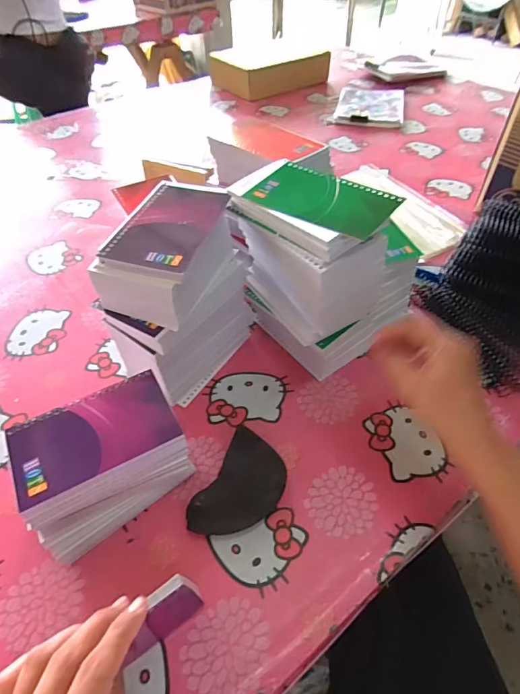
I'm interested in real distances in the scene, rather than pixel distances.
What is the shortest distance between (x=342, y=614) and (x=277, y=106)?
3.655 ft

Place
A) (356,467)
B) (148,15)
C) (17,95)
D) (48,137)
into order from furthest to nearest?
(148,15), (17,95), (48,137), (356,467)

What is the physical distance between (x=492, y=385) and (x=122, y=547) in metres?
0.418

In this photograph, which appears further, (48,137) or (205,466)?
(48,137)

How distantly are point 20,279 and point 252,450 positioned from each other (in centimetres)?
44.3

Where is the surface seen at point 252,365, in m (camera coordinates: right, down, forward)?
(-0.008, 0.022, 0.496)

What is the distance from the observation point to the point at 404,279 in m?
0.499

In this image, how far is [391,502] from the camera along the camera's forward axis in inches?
15.26

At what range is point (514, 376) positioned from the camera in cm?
47.4

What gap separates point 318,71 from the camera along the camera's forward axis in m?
1.148

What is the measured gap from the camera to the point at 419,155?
849 millimetres

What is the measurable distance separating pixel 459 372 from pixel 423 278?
0.292 m

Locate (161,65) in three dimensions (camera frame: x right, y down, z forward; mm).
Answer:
(-485, -1383, 2049)

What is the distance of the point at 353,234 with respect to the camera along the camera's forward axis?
13.68 inches

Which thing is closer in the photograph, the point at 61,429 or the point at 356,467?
the point at 61,429

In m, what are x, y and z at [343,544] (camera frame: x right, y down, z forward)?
(0.073, 0.173, 0.365)

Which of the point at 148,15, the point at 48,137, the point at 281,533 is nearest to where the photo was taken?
the point at 281,533

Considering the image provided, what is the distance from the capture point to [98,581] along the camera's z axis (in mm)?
345

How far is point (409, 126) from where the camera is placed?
94.9 centimetres

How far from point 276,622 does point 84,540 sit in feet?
0.571

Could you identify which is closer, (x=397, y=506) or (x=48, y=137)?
(x=397, y=506)

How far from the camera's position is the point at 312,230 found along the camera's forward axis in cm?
35.4

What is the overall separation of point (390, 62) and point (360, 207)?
3.737 feet
